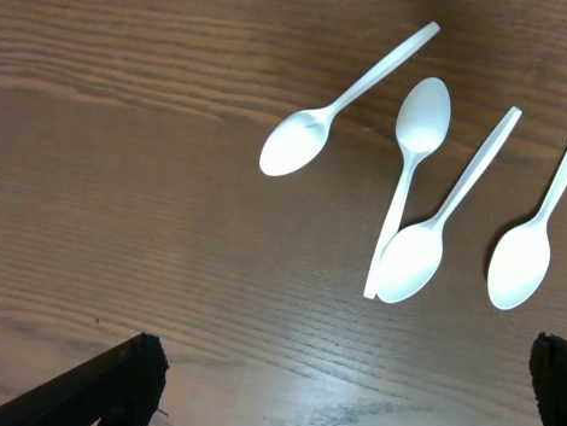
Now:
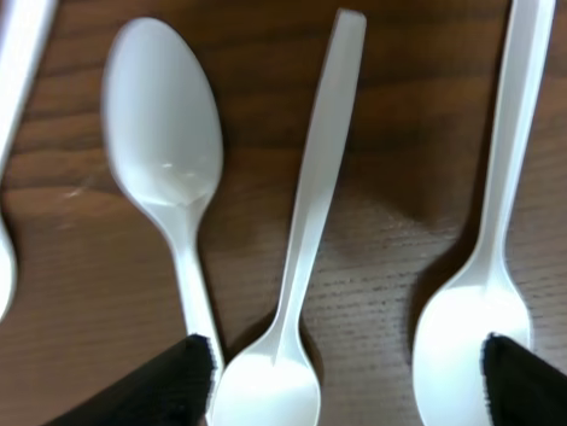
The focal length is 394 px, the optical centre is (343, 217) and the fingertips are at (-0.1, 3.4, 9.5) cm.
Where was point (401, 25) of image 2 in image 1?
[534, 120]
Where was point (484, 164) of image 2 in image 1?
[549, 183]
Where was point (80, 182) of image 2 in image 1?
[371, 126]
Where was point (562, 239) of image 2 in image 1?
out of view
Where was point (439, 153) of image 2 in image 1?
[531, 173]
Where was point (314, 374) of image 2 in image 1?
[442, 249]
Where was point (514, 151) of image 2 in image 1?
[564, 181]
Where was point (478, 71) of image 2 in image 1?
[558, 147]
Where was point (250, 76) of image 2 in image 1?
[467, 115]
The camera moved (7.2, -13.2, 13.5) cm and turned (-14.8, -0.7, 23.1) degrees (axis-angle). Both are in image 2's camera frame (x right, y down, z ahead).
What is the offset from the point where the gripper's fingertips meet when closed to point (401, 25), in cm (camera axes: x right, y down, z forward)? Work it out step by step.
Same point in image 1: (534, 120)
Lens distortion: small
Without the rotation = (534, 120) rotated by (14.8, 0.7, -23.1) degrees = (483, -78)
Parallax in y = -78 - 25 = -103 px
Pixels from centre = -78 - 217 = -295 px
Depth = (focal length * move down - pixels from centre * move ahead) / parallax = (394 * (-13.2) - (-295) * 13.5) / (-103) = (-5200.8 - (-3982.5)) / (-103) = -1218.3 / (-103) = 11.8 cm
Right of the camera = (x - centre x) * depth / focal length = (401 - 343) * 11.8 / 394 = 1.7 cm
Down from the camera = (y - centre y) * depth / focal length = (25 - 217) * 11.8 / 394 = -5.8 cm
From the fingertips = (right, down, depth) - fingertips = (1.7, -5.8, 11.8) - (-0.1, 3.4, 9.5) = (1.8, -9.2, 2.3) cm
Between the fingers? no
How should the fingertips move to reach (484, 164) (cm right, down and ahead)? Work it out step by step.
Same point in image 1: (549, 183)
Lens distortion: small
Without the rotation = (549, 183) rotated by (14.8, 0.7, -23.1) degrees = (519, -12)
Parallax in y = -12 - 164 = -176 px
Pixels from centre = -12 - 217 = -229 px
Depth = (focal length * move down - pixels from centre * move ahead) / parallax = (394 * (-13.2) - (-229) * 13.5) / (-176) = (-5200.8 - (-3091.5)) / (-176) = -2109.3 / (-176) = 12.0 cm
Right of the camera = (x - centre x) * depth / focal length = (484 - 343) * 12.0 / 394 = 4.3 cm
Down from the camera = (y - centre y) * depth / focal length = (164 - 217) * 12.0 / 394 = -1.6 cm
From the fingertips = (right, down, depth) - fingertips = (4.3, -1.6, 12.0) - (-0.1, 3.4, 9.5) = (4.4, -5.0, 2.5) cm
Between the fingers? no
